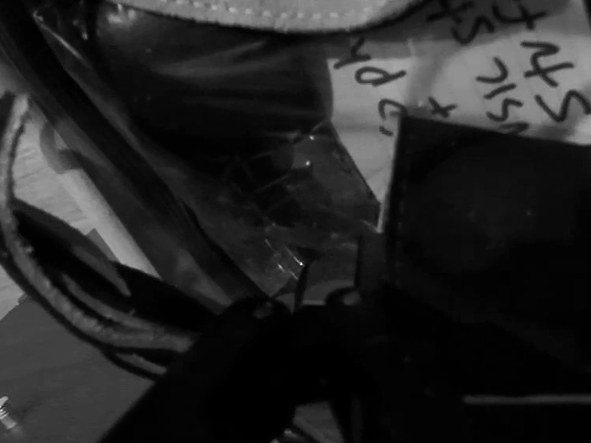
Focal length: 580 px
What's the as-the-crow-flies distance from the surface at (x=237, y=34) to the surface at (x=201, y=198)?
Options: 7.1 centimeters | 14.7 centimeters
7.1 centimeters
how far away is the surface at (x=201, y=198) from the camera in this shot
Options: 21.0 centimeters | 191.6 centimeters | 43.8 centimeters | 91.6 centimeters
21.0 centimeters
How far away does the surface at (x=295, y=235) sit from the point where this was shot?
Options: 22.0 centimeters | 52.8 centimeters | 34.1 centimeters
22.0 centimeters
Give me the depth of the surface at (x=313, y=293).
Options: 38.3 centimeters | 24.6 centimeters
24.6 centimeters
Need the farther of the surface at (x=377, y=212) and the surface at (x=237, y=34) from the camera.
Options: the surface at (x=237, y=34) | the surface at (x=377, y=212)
the surface at (x=377, y=212)
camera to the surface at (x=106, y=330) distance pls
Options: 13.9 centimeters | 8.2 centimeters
13.9 centimeters
